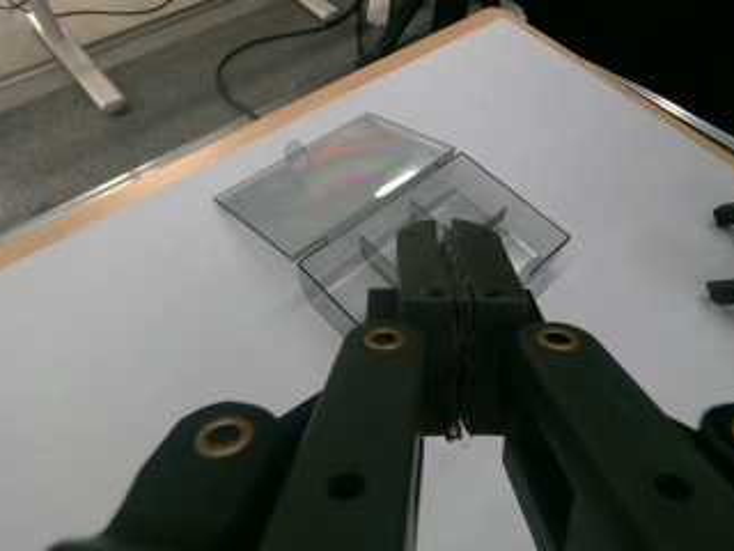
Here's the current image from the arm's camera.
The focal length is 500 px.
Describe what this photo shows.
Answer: A black gripper reaches over a white tabletop with a light wood-coloured edge. In front of it is a see-through plastic box with dividers and a hinged cover. Beyond the table there is a grey floor with dark cables and pale metal furniture legs.
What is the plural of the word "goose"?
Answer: The plural of "goose" is "geese".
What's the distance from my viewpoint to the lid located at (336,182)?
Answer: 17.4 inches from the camera.
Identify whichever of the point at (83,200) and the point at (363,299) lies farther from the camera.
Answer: the point at (83,200)
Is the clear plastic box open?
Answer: Yes, the clear plastic box is open.
